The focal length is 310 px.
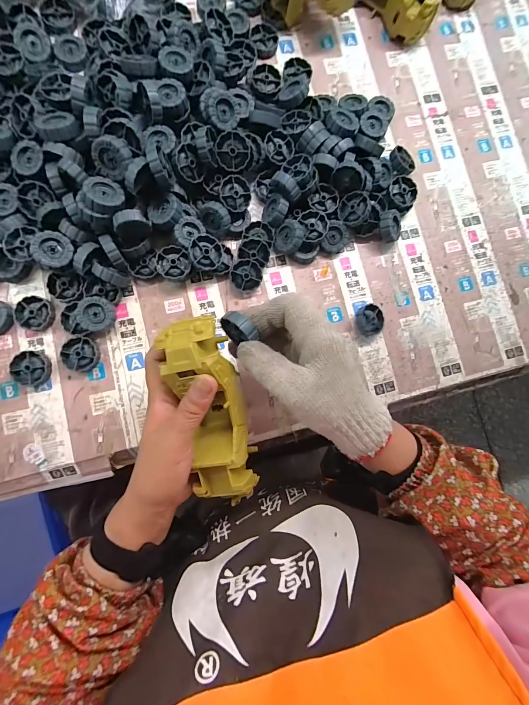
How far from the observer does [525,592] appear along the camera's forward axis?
0.245 m

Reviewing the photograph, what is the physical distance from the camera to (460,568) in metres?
0.289

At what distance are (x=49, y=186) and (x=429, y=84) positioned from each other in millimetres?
528

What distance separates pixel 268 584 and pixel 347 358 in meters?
0.195

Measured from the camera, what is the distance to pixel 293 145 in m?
0.392

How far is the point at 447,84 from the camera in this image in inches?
17.88

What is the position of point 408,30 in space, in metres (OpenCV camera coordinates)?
(0.200, -0.446, 0.429)

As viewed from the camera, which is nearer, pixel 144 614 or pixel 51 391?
pixel 144 614

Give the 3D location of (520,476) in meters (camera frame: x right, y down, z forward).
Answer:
(0.887, 0.428, 1.066)

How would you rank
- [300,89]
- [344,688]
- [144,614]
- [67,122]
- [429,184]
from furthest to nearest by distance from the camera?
[429,184]
[300,89]
[67,122]
[144,614]
[344,688]

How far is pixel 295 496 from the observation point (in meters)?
0.327

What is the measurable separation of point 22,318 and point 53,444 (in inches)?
5.75

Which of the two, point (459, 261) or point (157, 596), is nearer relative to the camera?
point (157, 596)

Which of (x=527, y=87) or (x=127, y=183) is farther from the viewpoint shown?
(x=527, y=87)

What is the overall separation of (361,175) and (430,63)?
25.7 cm

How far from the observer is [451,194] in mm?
431

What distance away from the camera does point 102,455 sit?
0.360m

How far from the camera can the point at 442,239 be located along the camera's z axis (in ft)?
1.389

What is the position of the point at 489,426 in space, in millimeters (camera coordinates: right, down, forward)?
(759, 248, 1042)

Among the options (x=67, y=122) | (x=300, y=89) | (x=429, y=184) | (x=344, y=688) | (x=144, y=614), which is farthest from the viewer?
(x=429, y=184)

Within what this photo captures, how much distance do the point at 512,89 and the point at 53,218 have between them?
658 mm

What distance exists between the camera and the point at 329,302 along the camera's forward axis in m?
0.401

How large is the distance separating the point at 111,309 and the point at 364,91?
454 mm
